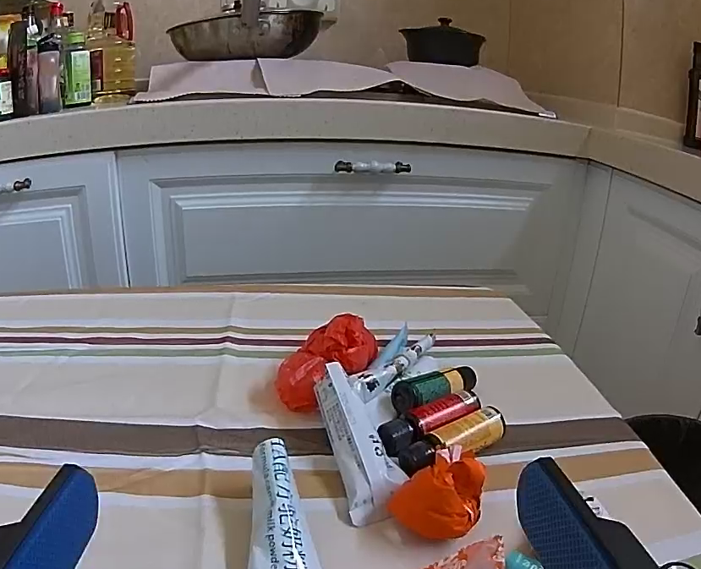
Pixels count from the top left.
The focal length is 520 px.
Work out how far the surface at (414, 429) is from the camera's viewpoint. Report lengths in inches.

Approximately 11.8 in

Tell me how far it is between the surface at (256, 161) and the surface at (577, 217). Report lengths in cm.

Approximately 58.6 cm

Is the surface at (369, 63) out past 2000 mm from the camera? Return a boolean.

False

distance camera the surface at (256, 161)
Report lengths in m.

Approximately 0.756 m

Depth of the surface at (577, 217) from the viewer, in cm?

Approximately 90.4 cm

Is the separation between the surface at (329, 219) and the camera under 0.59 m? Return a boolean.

False

